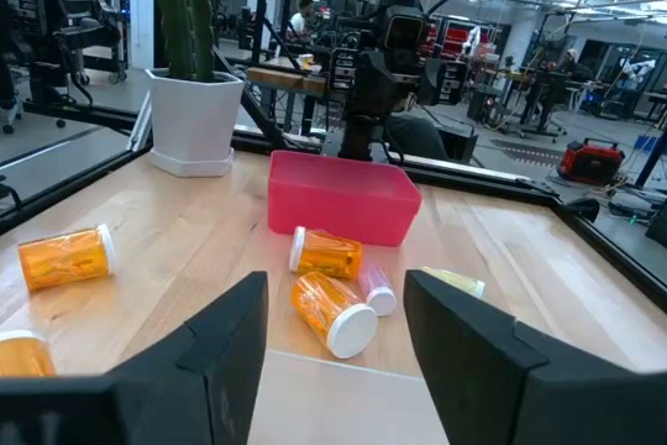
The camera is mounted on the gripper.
How far forward, along the gripper's axis, is the orange medicine bottle @ (x=341, y=320) from the tips of the jaws? Answer: 6 in
The orange medicine bottle @ (x=341, y=320) - up or down from the tool axis in the wrist image? Answer: Down
